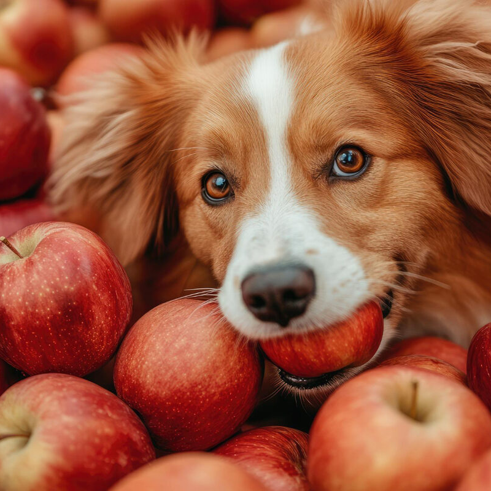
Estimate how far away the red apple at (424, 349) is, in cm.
70.0
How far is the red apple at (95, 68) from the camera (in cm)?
88.6
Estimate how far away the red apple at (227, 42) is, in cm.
95.8
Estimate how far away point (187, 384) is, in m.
0.620
